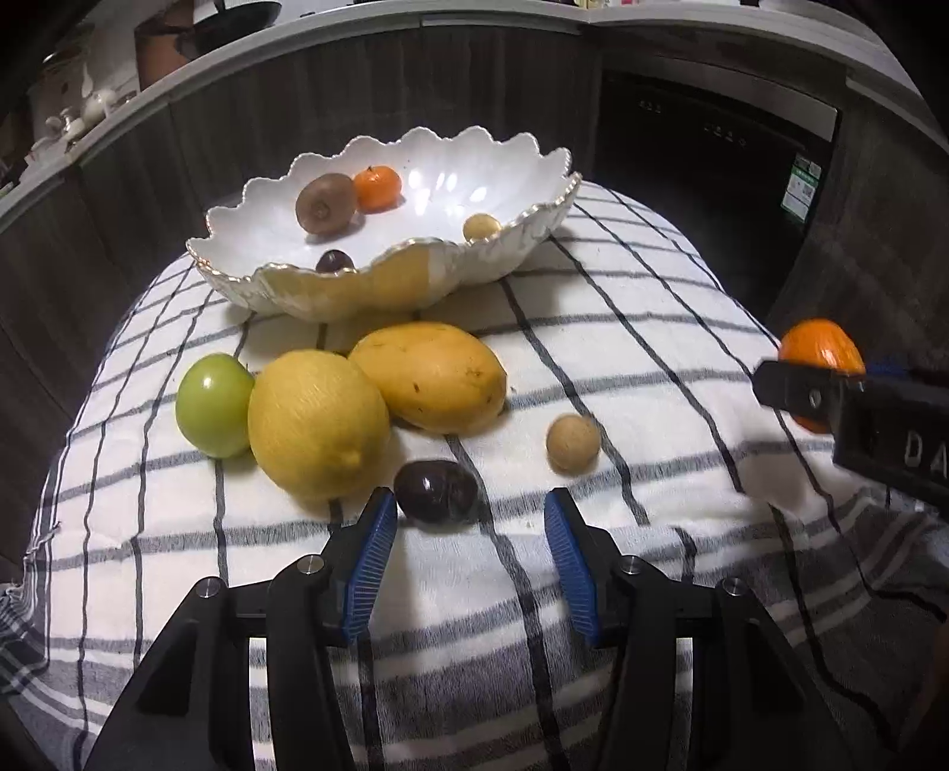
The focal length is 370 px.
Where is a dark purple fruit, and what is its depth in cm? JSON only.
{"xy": [436, 484], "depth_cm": 11.6}
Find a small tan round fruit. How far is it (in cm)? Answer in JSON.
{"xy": [572, 443], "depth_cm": 13.5}
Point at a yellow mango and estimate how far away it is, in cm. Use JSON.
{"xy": [429, 377], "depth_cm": 13.9}
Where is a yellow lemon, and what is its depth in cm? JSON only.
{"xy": [318, 424], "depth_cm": 10.9}
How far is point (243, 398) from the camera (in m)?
0.134
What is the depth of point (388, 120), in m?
0.607
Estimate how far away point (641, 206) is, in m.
0.330
